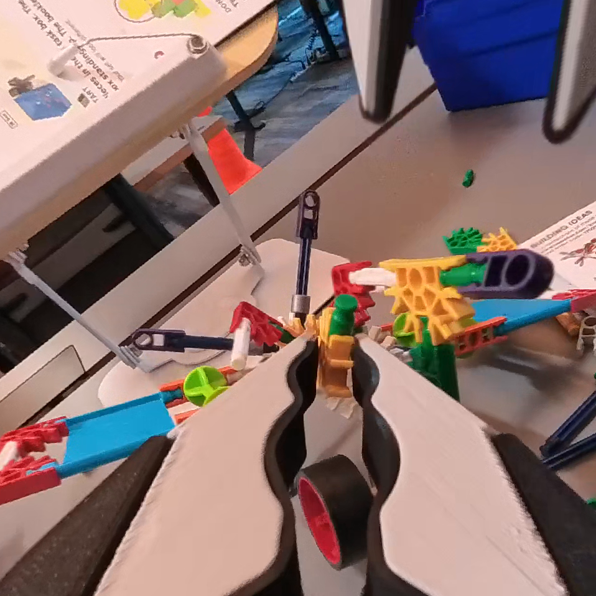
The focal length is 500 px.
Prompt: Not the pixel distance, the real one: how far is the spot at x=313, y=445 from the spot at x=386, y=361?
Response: 18.3 cm.

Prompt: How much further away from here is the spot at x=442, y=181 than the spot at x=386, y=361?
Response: 33.3 cm.

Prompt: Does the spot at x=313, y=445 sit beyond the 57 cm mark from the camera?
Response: No.

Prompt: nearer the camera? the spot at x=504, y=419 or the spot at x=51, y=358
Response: The spot at x=504, y=419.

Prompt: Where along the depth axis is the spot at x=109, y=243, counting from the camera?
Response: 147.9 cm.

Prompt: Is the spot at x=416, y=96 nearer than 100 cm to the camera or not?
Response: Yes.

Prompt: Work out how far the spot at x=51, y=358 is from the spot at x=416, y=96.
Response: 52.8 cm.

